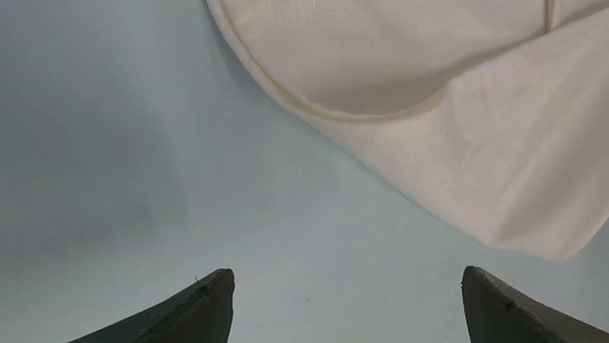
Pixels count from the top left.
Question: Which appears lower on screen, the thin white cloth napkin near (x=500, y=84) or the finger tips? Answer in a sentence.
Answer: The finger tips are lower in the shot.

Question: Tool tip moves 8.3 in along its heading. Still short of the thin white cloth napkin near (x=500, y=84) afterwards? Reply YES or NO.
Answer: NO

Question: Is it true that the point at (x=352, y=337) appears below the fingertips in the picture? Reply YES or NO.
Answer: YES.

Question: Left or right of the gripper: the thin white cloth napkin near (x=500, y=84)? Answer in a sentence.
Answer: The side of the gripper that the thin white cloth napkin near (x=500, y=84) is on is the right.

